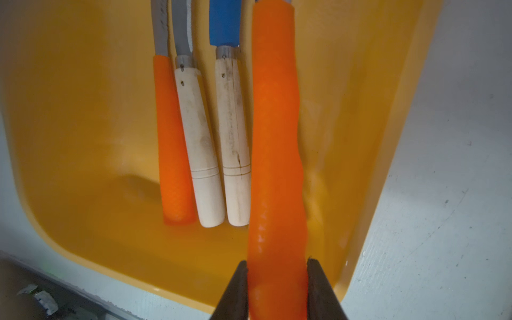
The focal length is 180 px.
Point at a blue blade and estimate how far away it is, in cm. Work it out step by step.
Position in the image: (230, 27)
Opposite edges: (209, 22), (240, 23)
Size in pixels = √((240 − 209)² + (23 − 22)²) = 31 px
True size ≈ 2.3 cm
Distance from the camera = focal length × true size ÷ size in pixels = 180 × 2.3 ÷ 31 = 13.4 cm
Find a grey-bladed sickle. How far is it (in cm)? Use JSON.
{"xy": [162, 46], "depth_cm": 15.3}
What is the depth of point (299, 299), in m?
0.072
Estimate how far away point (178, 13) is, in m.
0.144
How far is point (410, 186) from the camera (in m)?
0.145
